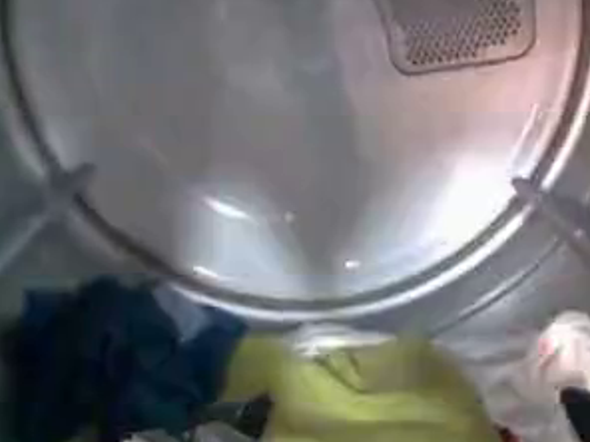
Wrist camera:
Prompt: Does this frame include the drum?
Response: yes

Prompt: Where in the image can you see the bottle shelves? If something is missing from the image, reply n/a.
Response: n/a

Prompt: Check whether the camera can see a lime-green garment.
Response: yes

